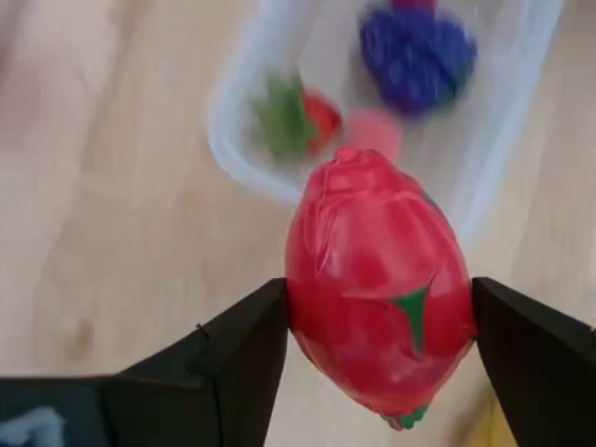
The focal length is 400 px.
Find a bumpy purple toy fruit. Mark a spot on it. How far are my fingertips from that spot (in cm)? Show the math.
Where the fingertips would meet: at (378, 293), depth: about 10.9 cm
Bumpy purple toy fruit: at (417, 55), depth: about 17.9 cm
Forward = object depth - fingertip depth = 17.9 - 10.9 = 7.0 cm
Right of the fingertips: about 2.5 cm
Down from the fingertips: about -9.5 cm
Total distance = sqrt(forward^2 + right^2 + down^2) = sqrt(7.0^2 + 2.5^2 + (-9.5)^2) = 12.1 cm
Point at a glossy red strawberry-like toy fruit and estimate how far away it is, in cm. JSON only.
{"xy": [378, 284], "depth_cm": 8.3}
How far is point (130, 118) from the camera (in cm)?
19.7
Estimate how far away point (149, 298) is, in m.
0.195
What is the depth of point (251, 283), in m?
0.205
